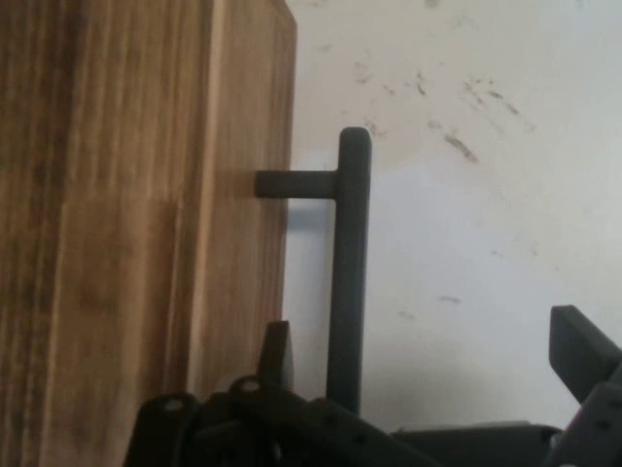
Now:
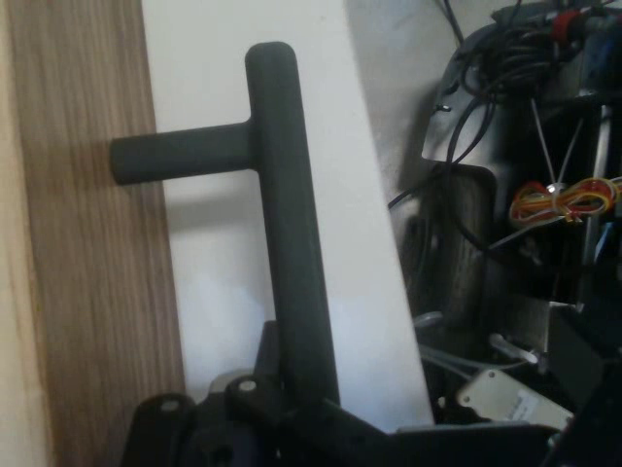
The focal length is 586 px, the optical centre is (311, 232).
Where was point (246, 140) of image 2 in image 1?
moved
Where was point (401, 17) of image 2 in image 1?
out of view
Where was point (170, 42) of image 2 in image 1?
out of view
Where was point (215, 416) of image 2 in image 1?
on the gripper
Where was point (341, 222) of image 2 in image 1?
out of view
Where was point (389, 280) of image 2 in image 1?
out of view
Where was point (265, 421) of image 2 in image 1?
on the gripper
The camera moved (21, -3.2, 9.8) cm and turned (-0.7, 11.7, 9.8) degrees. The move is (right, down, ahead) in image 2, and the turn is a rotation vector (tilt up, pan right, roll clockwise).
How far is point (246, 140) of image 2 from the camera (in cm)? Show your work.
In image 1: it moved, so can't triangulate
Depth by eye ≈ 15.7 cm
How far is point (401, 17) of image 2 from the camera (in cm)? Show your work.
In image 1: out of view, so can't triangulate
Depth by eye ≈ 71.3 cm
